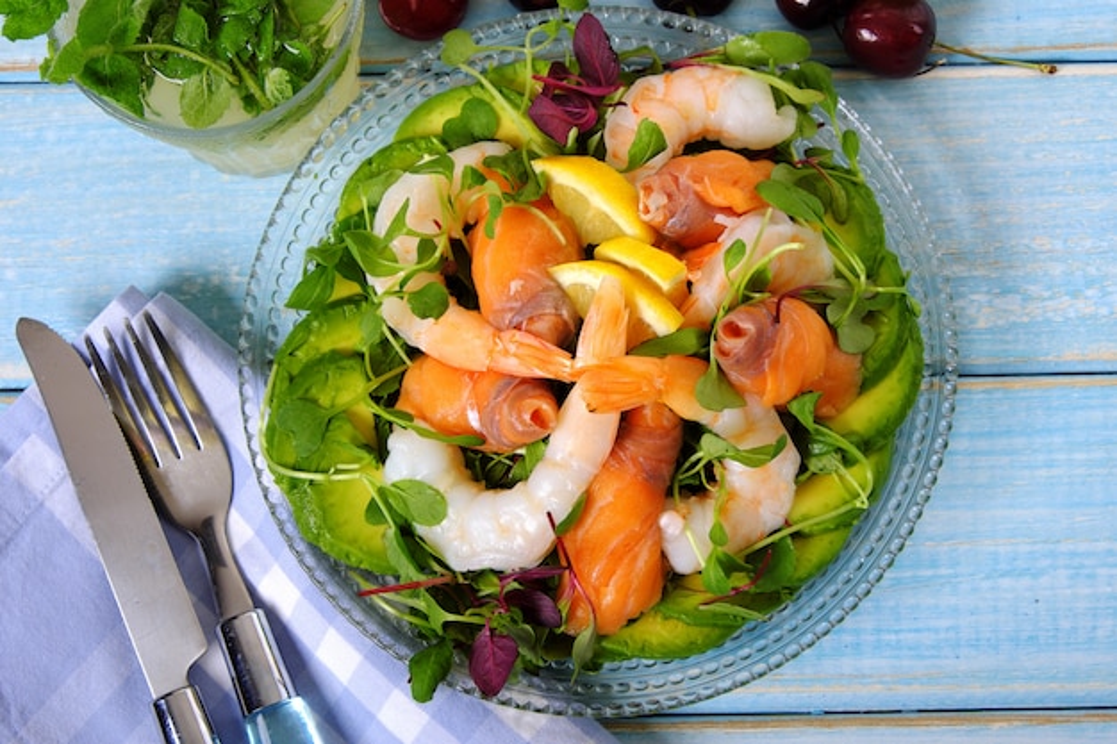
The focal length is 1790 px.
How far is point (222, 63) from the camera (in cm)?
61.6
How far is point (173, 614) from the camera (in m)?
0.617
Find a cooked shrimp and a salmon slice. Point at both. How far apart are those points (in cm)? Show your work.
Cooked shrimp: at (534, 496), depth ≈ 55.5 cm
Salmon slice: at (623, 527), depth ≈ 56.4 cm
Offset in the image plane ≈ 3.0 cm
Depth offset = 56.4 − 55.5 = 0.9 cm
Total distance = √(offset in the image plane² + depth offset²) = √(3.0² + 0.9²) = 3.1 cm
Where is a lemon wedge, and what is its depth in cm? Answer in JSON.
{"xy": [636, 297], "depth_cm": 55.6}
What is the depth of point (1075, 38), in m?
0.675
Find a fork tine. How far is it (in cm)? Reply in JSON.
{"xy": [165, 398], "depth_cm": 63.3}
